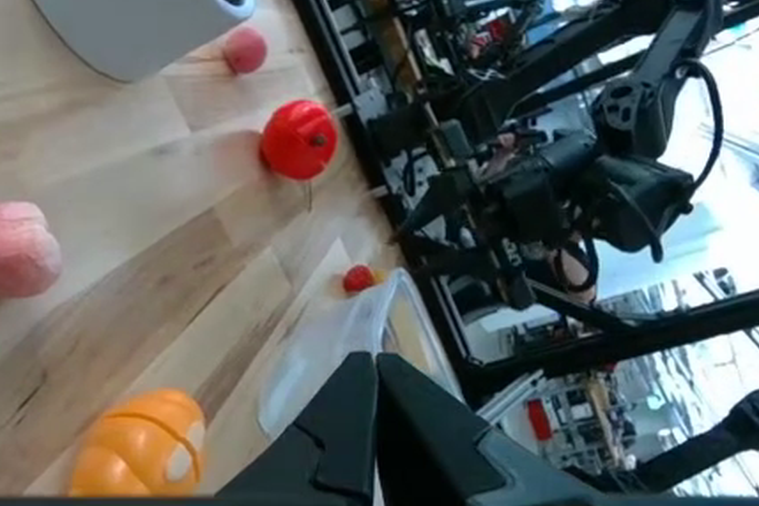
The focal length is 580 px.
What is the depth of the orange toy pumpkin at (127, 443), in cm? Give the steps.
True size ~ 4.2 cm
Edge pixels: (84, 443), (202, 443)
Size in pixels = 202 - 84 = 118 px
Distance from the camera = focal length * true size / size in pixels = 580 * 4.2 / 118 = 20.6 cm
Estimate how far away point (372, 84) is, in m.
0.793
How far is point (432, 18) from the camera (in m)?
1.623
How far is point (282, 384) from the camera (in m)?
0.338
